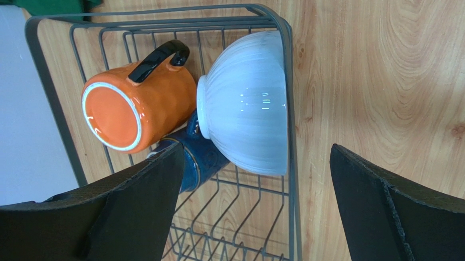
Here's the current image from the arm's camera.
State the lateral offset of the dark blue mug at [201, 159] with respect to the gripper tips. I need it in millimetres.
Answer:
59 millimetres left
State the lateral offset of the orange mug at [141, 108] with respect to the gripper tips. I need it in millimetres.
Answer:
106 millimetres left
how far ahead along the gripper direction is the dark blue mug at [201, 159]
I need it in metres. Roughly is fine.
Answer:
0.06 metres
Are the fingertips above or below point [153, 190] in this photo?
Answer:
above
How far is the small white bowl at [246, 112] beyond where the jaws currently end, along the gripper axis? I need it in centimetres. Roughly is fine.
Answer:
4 centimetres
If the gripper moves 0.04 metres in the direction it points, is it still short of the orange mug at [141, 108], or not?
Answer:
yes
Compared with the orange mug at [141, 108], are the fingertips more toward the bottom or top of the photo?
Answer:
bottom
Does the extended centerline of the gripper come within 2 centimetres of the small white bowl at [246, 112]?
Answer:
yes
